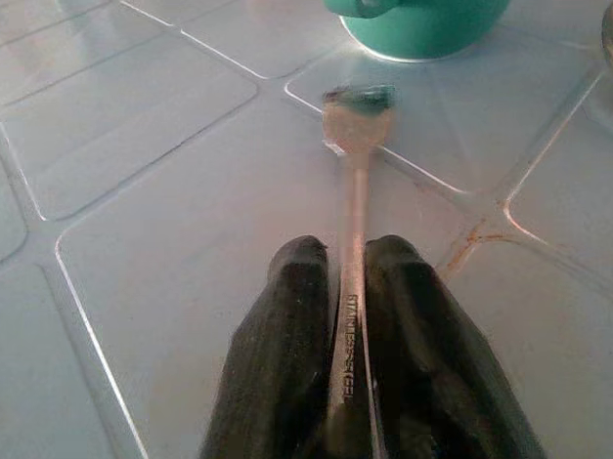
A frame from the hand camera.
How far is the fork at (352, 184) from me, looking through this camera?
about 125 mm
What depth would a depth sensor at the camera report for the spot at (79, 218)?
about 131 mm
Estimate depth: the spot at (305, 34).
about 200 mm
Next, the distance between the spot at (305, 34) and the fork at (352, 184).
about 114 mm
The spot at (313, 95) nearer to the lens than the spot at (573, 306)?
no
